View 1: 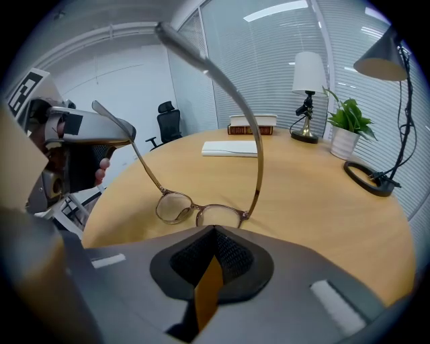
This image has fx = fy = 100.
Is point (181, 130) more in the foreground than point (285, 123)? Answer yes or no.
No
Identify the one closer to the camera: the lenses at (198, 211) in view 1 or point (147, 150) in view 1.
lenses at (198, 211) in view 1
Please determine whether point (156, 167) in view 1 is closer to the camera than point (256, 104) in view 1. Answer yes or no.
Yes
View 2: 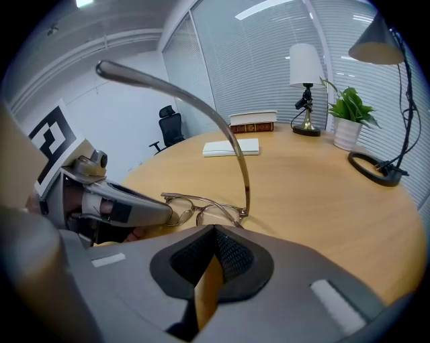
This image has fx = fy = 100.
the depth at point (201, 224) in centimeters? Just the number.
13.0
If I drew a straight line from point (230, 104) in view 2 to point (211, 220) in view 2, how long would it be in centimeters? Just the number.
111.7
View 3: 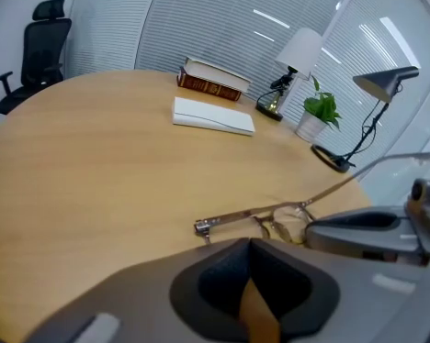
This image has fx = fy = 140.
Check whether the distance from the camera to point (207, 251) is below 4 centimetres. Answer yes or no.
No
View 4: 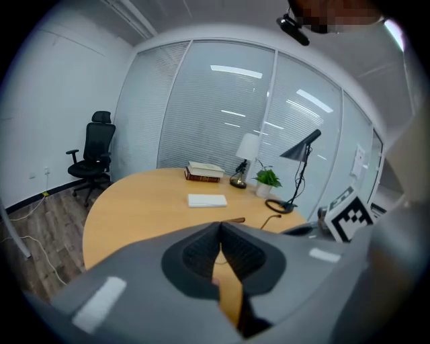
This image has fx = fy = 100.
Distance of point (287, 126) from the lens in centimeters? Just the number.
87.1
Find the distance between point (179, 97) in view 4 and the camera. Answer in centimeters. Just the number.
96.4
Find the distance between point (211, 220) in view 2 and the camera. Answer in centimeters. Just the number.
12.8
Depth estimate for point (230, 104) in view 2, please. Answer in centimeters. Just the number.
91.6
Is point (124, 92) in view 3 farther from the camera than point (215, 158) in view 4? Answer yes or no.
No
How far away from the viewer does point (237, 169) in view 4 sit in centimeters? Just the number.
69.7
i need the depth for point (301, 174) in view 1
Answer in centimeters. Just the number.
17.6
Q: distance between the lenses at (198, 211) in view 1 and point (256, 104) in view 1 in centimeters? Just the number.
95.1
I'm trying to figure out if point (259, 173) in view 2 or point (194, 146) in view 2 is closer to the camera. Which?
point (259, 173) in view 2
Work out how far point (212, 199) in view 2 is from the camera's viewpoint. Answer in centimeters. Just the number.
15.9
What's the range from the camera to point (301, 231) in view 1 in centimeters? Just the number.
9.0
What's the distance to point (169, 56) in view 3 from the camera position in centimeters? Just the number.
74.2
